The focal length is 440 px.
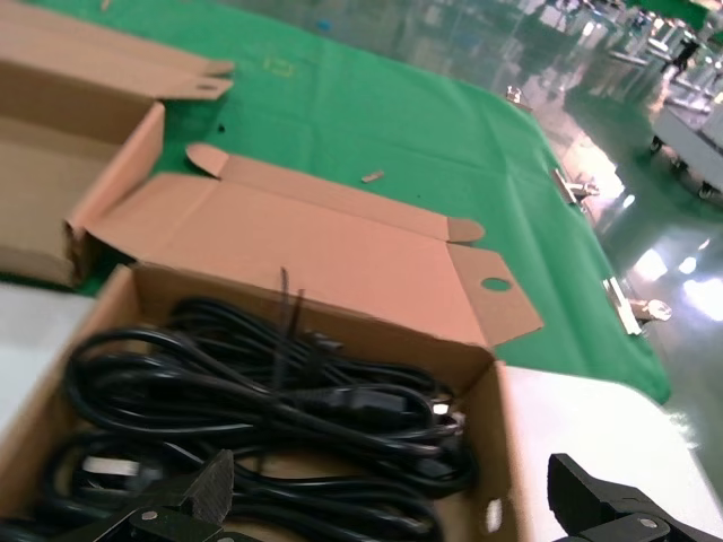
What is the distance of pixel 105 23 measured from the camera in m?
0.55

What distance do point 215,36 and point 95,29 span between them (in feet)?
0.49

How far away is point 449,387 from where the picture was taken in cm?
31.8

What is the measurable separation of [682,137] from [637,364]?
3612mm

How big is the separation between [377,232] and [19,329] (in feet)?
0.91

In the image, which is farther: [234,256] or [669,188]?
[669,188]

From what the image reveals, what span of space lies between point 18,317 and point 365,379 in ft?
0.73

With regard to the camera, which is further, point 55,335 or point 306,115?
point 306,115

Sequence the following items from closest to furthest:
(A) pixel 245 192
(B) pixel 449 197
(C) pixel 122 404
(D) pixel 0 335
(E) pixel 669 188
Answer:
(C) pixel 122 404
(D) pixel 0 335
(A) pixel 245 192
(B) pixel 449 197
(E) pixel 669 188

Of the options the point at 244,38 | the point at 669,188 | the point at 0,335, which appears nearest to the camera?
the point at 0,335

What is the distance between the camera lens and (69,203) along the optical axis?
13.73 inches

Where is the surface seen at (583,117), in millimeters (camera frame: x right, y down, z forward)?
(1779, -1264, 3559)

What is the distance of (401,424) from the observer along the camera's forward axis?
250 millimetres

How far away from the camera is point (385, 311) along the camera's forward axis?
301 mm

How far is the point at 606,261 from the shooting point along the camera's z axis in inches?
21.00

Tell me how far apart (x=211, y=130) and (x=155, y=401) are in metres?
0.33

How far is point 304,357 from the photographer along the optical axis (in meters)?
0.28

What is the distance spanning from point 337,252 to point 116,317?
164mm

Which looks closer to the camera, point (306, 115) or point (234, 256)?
point (234, 256)

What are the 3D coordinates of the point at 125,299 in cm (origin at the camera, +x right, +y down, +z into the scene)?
(-14.1, 1.5, 26.1)

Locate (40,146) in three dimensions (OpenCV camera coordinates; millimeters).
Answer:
(-282, -111, 381)

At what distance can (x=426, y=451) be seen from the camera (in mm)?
244

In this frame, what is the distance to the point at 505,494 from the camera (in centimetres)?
25.0
